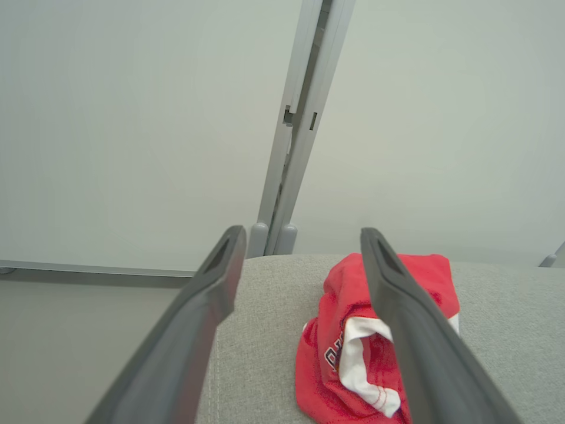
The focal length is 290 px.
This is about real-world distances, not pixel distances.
the spot at pixel (x=367, y=31) to the spot at pixel (x=328, y=155) dist	23.2 centimetres
depth at the spot at pixel (x=75, y=60)	48.6 centimetres
the spot at pixel (x=316, y=335) compared to the spot at pixel (x=511, y=168), nearer	the spot at pixel (x=316, y=335)
the spot at pixel (x=367, y=31) distance from lens	52.4 centimetres
sensor-to-spot at pixel (x=551, y=89) distance	62.3 centimetres
3D distance between the spot at pixel (x=75, y=60) and the spot at pixel (x=421, y=166)	70.7 centimetres
